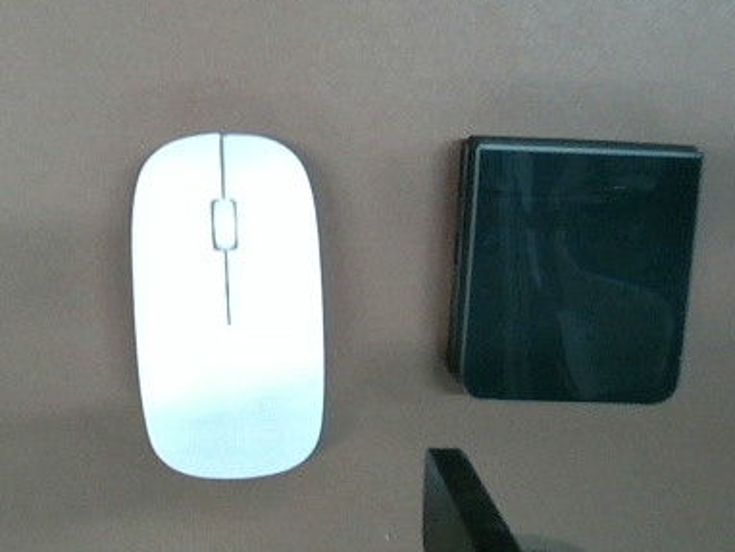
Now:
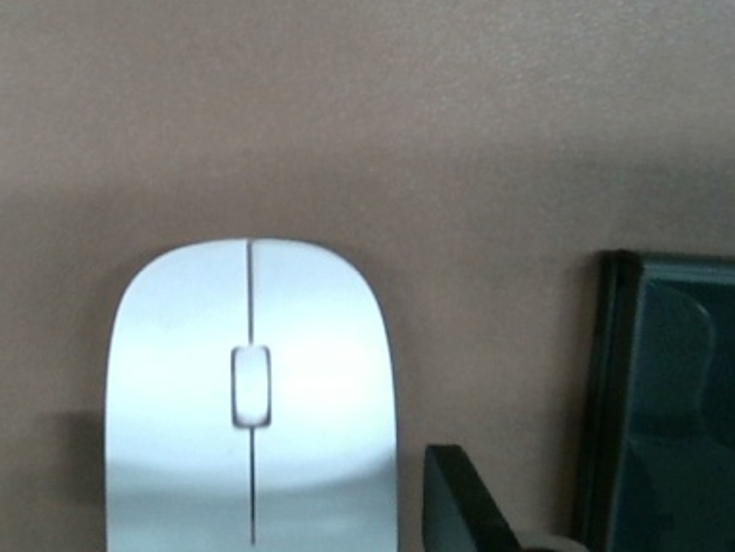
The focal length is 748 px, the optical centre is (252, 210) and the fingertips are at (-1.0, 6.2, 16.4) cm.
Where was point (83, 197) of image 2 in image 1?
[110, 113]
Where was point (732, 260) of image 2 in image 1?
[541, 138]
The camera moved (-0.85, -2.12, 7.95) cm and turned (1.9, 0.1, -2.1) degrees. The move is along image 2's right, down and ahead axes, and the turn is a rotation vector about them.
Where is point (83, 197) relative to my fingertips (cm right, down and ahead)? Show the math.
Same point in image 1: (110, 113)
Lens distortion: small
Without the rotation = (110, 113) rotated by (-1.9, -0.1, 2.1) degrees = (112, 133)
Parallax in y = 133 - 197 = -64 px
Pixels from centre = 133 - 210 = -77 px
Depth = (focal length · move down - pixels from centre · move ahead) / parallax = (748 · (-2.12) - (-77) · 7.95) / (-64) = (-1585.76 - (-612.15)) / (-64) = -973.61 / (-64) = 15.2 cm
Right of the camera = (x - centre x) · depth / focal length = (83 - 252) · 15.2 / 748 = -3.4 cm
Down from the camera = (y - centre y) · depth / focal length = (197 - 210) · 15.2 / 748 = -0.3 cm
From the fingertips = (right, down, depth) - fingertips = (-3.4, -0.3, 15.2) - (-1.0, 6.2, 16.4) = (-2.4, -6.5, -1.2) cm
Between the fingers? no
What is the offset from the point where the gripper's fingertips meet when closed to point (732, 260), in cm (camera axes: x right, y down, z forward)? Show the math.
Same point in image 1: (541, 138)
Lens distortion: small
Without the rotation = (541, 138) rotated by (-1.9, -0.1, 2.1) degrees = (541, 174)
Parallax in x = 541 - 732 = -191 px
Pixels from centre = 541 - 252 = 289 px
Depth = (focal length · move right - pixels from centre · move ahead) / parallax = (748 · (-0.85) - 289 · 7.95) / (-191) = (-635.8 - 2297.55) / (-191) = -2933.35 / (-191) = 15.4 cm
Right of the camera = (x - centre x) · depth / focal length = (732 - 252) · 15.4 / 748 = 9.9 cm
Down from the camera = (y - centre y) · depth / focal length = (260 - 210) · 15.4 / 748 = 1.0 cm
From the fingertips = (right, down, depth) - fingertips = (9.9, 1.0, 15.4) - (-1.0, 6.2, 16.4) = (10.9, -5.2, -1.0) cm
Between the fingers? no
